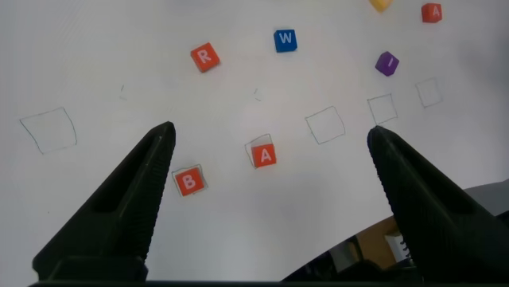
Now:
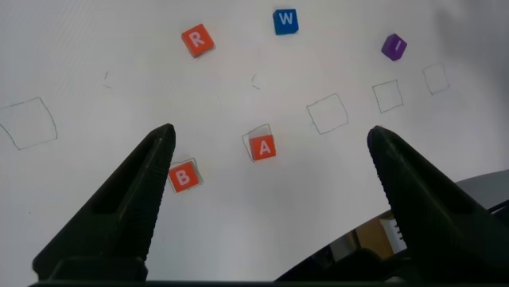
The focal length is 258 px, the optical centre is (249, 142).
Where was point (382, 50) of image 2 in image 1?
[375, 66]
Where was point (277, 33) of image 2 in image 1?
[277, 50]
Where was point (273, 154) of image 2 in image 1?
[274, 161]
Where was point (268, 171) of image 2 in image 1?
[269, 178]
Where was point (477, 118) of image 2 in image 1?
[471, 130]
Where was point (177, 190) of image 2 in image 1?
[183, 193]
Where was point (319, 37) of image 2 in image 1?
[316, 54]
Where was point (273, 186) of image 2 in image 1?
[274, 193]
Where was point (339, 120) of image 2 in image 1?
[336, 131]
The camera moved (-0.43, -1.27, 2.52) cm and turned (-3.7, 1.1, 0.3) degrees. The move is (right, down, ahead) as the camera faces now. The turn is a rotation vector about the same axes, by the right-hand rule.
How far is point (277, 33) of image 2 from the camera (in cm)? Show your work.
Same point in image 1: (277, 50)
Lens distortion: small
With the camera's turn undone = (277, 50) rotated by (3.7, -1.1, -0.3) degrees = (272, 31)
Disparity in x = 272 − 277 = -5 px, too small to triangulate
Depth ≈ 36.0 cm
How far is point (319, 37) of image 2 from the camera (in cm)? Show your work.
Same point in image 1: (316, 54)
Lens distortion: small
With the camera's turn undone = (316, 54) rotated by (3.7, -1.1, -0.3) degrees = (312, 35)
Disparity in x = 312 − 319 = -7 px, too small to triangulate
Depth ≈ 38.4 cm
